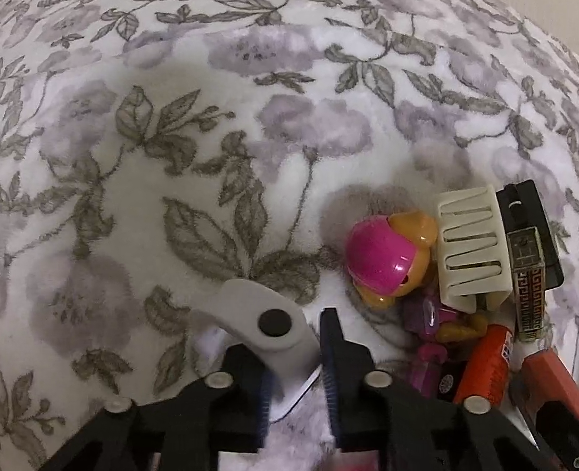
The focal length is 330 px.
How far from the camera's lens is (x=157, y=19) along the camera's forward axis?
0.206 meters

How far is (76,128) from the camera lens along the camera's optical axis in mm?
171

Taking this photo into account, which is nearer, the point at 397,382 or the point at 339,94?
the point at 397,382

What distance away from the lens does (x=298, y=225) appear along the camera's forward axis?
16.2 centimetres

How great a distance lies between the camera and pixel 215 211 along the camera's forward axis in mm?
161

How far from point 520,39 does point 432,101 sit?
199mm

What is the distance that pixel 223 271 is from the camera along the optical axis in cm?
15.3

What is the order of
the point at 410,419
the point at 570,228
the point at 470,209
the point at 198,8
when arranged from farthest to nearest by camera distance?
1. the point at 198,8
2. the point at 570,228
3. the point at 470,209
4. the point at 410,419

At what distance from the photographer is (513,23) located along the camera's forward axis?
25.0cm

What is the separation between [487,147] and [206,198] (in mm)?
183

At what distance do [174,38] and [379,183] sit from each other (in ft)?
0.546

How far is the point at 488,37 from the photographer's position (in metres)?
0.230

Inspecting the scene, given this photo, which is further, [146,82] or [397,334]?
[146,82]

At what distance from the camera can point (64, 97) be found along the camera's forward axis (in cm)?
17.7

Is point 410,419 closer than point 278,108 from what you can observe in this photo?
Yes

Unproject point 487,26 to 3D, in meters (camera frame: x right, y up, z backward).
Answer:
(0.200, 0.212, -0.237)

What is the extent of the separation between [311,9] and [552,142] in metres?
0.224

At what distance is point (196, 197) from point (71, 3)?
0.957 ft

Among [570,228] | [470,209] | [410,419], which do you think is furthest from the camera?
[570,228]

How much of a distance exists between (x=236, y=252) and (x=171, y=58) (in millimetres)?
135

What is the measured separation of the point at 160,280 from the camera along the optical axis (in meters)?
0.149

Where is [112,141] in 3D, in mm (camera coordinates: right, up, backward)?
(-106, 56, -169)

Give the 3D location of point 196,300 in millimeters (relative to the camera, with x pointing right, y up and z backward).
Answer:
(-44, -31, -148)
